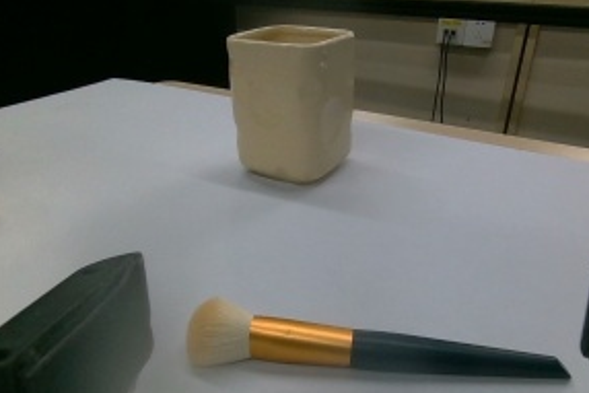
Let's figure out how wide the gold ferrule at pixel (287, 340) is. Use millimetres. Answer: about 19 millimetres
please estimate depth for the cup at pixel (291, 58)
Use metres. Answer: about 0.309 metres
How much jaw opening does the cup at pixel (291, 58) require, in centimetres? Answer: about 9.5 centimetres
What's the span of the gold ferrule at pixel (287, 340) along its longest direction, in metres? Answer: about 0.046 metres
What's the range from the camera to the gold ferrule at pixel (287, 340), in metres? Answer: about 0.200 metres
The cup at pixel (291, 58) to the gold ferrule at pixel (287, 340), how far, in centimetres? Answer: about 20.2 centimetres
